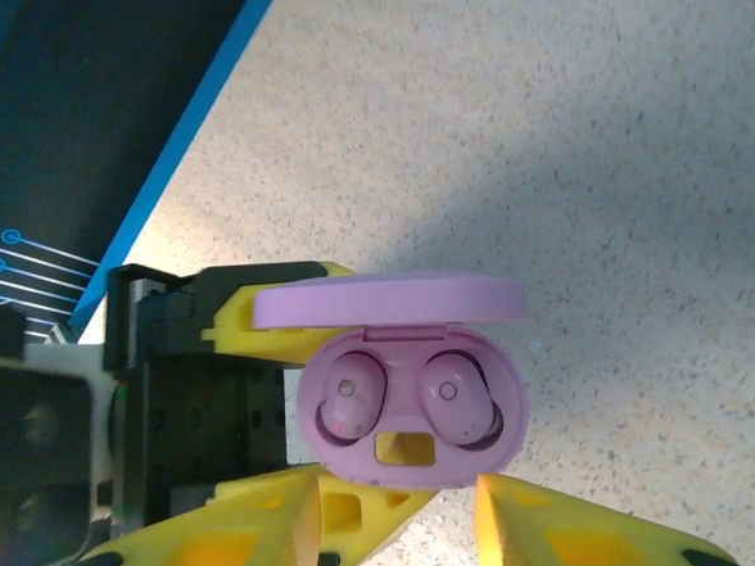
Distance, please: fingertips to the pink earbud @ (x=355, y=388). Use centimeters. It measures 3.5 centimeters.
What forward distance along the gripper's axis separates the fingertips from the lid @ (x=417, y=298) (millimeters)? 14 millimeters more.
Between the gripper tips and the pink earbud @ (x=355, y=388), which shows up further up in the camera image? In the camera image, the pink earbud @ (x=355, y=388) appears further up.
